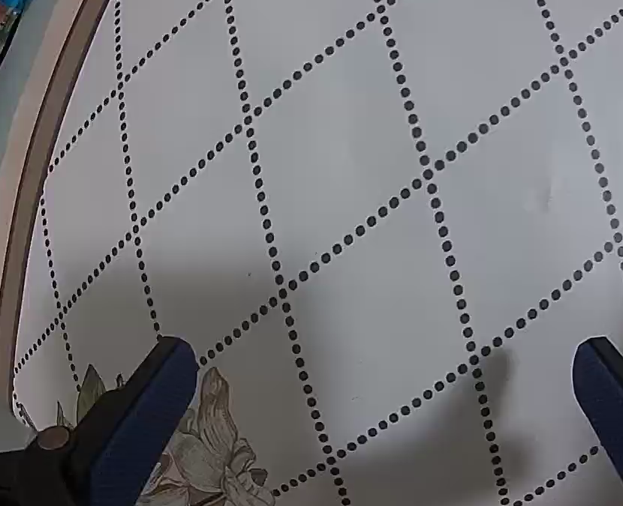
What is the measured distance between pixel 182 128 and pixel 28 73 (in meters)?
0.120

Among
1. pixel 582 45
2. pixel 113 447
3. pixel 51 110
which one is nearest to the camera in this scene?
pixel 113 447

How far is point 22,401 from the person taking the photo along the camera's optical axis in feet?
0.661

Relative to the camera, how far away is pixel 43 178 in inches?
7.54

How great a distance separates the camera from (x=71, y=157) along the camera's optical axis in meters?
0.185

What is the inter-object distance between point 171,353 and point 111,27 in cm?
15.7

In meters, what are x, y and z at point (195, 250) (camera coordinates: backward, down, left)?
(-0.167, 0.000, 0.043)

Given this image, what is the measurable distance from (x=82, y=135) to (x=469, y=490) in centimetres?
21.1

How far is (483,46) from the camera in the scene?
136mm

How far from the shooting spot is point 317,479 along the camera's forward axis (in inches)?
6.15

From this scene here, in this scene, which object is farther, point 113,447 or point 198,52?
point 198,52

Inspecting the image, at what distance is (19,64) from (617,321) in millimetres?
305

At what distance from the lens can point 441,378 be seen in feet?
0.469

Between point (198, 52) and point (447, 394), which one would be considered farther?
point (198, 52)

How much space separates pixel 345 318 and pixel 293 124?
68 millimetres

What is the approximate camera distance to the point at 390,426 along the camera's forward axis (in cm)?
14.8

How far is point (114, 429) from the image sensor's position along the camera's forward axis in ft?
0.261

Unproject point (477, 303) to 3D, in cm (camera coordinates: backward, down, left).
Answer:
(-13.9, 1.7, -5.2)

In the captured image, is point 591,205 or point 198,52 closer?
point 591,205

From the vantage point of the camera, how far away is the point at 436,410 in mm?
144

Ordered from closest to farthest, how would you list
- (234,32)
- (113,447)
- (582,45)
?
(113,447), (582,45), (234,32)

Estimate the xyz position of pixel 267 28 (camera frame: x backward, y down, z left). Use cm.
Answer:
(-15.7, -8.3, 1.9)

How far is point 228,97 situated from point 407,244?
84 millimetres
